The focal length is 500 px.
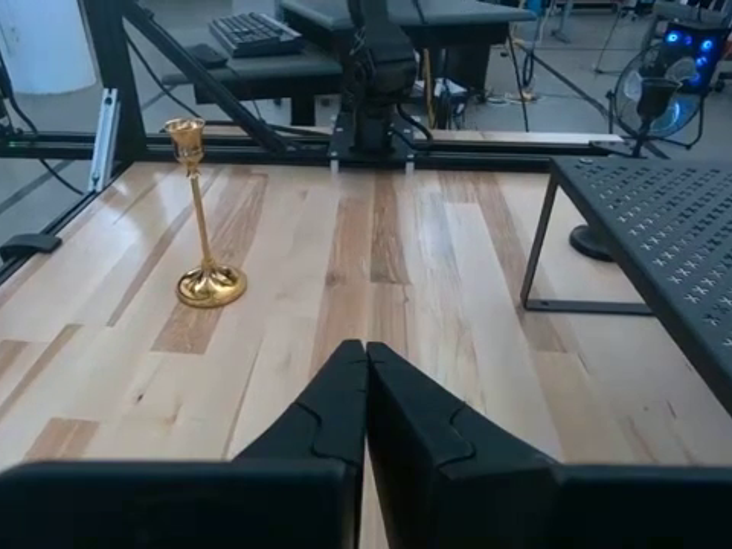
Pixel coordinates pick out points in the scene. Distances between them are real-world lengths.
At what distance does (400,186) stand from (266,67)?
453 mm

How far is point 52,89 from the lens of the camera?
331.7 centimetres

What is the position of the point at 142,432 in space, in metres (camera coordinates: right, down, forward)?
(-0.150, 0.106, 0.318)

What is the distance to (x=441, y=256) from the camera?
1.713ft

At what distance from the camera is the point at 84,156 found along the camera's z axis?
70.6 centimetres

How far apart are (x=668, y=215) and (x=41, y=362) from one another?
449 millimetres

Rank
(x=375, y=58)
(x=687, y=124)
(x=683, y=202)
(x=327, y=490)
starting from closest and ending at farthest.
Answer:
(x=327, y=490), (x=683, y=202), (x=375, y=58), (x=687, y=124)

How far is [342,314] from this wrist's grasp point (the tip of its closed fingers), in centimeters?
32.6

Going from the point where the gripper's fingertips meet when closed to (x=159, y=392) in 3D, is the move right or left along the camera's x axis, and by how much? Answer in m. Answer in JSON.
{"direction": "left", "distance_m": 0.150}

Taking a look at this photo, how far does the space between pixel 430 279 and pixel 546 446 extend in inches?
7.63

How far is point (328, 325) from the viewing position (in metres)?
0.422

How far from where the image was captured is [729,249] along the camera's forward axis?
0.285 m

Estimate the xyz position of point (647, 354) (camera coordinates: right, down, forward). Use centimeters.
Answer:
(22.2, 6.4, 41.6)

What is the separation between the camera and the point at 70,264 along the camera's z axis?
18.63 inches

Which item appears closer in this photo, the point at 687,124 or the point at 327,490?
the point at 327,490

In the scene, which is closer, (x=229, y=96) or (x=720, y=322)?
(x=720, y=322)

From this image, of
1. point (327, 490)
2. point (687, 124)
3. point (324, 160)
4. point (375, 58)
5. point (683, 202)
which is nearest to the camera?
point (327, 490)

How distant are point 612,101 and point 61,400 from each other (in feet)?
12.064

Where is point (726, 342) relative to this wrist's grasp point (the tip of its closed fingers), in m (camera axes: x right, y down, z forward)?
(0.149, 0.009, 0.110)

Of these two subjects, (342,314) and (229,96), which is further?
(229,96)

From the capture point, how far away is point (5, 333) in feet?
1.266

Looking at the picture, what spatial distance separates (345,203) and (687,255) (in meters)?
0.396

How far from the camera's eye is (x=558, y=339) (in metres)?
0.425

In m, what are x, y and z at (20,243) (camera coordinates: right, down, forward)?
(-0.365, -0.033, 0.488)

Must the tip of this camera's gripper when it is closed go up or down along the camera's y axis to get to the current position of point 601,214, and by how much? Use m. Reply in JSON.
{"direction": "up", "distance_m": 0.055}

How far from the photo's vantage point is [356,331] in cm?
41.6

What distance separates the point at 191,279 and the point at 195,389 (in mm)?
132
